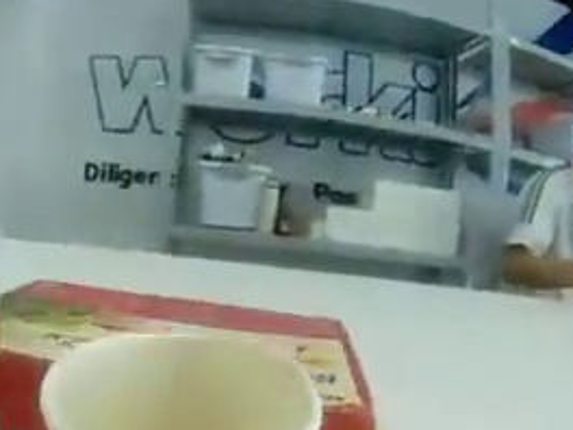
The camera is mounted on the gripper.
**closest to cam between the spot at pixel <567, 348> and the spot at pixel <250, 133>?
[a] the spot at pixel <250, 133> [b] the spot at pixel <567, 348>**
[b]

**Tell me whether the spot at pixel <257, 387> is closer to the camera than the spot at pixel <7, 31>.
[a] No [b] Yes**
[b]

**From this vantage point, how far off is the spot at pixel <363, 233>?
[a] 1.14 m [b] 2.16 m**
[b]

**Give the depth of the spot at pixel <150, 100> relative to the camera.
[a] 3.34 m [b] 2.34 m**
[b]

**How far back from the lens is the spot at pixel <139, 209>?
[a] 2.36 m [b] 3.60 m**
[a]

